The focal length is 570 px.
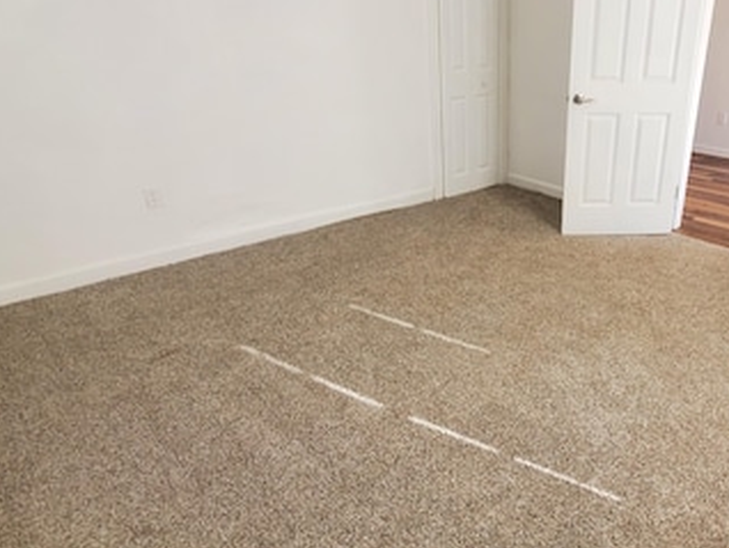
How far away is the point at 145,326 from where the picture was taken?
295 cm

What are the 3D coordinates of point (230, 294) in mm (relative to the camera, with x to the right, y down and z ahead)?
(-629, 115, 3205)

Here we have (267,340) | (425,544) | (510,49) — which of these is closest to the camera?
(425,544)

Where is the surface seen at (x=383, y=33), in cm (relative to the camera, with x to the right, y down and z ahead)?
(18, -157, 388)

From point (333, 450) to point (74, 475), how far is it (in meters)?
0.79

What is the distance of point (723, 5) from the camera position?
4.83 m

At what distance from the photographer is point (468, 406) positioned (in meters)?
2.12

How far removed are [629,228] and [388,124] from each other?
71.2 inches

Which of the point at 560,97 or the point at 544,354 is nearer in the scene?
the point at 544,354

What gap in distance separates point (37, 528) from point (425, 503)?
1.10 m

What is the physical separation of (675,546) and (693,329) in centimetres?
131

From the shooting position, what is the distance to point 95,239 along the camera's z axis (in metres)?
3.43

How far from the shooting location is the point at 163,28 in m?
3.29

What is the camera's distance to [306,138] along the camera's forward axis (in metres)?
3.85

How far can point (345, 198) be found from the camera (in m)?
4.11

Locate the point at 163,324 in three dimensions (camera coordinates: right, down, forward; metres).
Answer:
(-0.87, 0.24, 2.96)

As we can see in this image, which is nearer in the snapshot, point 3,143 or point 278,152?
point 3,143

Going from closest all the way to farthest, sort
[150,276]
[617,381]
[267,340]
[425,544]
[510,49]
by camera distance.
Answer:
1. [425,544]
2. [617,381]
3. [267,340]
4. [150,276]
5. [510,49]

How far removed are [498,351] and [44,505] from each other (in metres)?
1.62

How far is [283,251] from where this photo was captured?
3716 mm

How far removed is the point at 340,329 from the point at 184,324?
2.39 ft

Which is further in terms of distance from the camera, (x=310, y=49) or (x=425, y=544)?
(x=310, y=49)

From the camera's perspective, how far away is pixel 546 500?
1.65m
